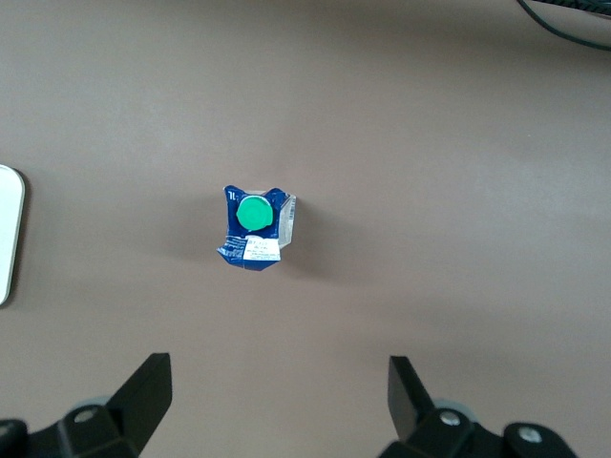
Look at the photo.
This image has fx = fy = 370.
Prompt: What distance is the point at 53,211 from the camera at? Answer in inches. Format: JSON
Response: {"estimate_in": 21.6}

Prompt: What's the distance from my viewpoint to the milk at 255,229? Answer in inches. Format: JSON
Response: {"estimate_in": 13.7}

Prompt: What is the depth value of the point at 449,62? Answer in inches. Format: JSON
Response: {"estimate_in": 20.8}

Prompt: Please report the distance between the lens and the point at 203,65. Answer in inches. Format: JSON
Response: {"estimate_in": 20.9}

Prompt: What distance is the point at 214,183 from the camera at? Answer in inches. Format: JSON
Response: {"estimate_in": 21.4}

